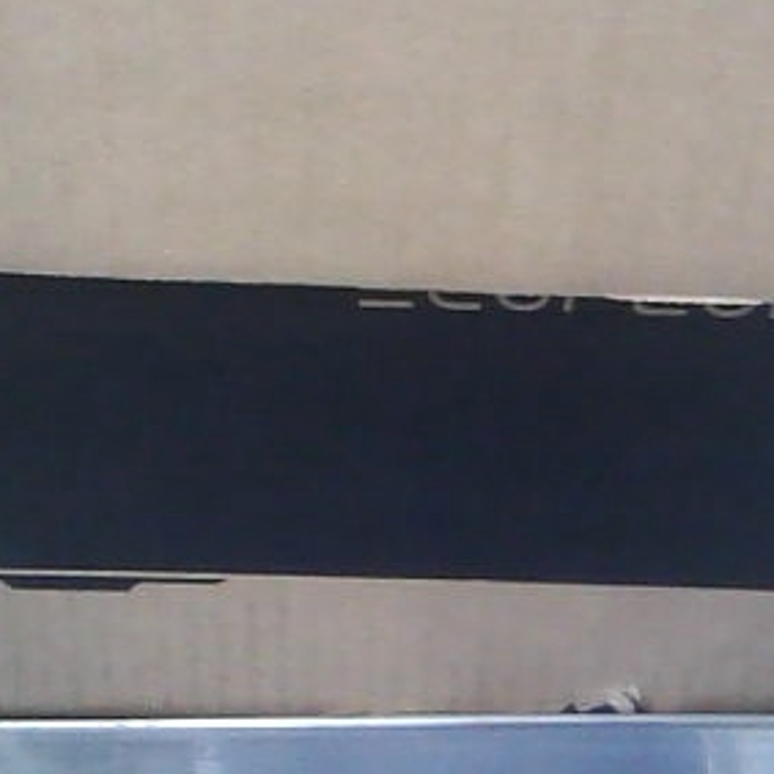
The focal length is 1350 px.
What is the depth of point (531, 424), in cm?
25.5
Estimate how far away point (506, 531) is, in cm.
26.8
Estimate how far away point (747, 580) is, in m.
0.276
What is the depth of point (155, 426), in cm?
25.4
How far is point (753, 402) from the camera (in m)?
0.252
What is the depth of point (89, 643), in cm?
28.3
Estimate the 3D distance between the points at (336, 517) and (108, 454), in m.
0.046
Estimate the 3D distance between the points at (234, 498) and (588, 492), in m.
0.069
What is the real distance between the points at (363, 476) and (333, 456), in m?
0.007
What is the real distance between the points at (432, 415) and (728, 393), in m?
0.055
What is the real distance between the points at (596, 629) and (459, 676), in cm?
3.1
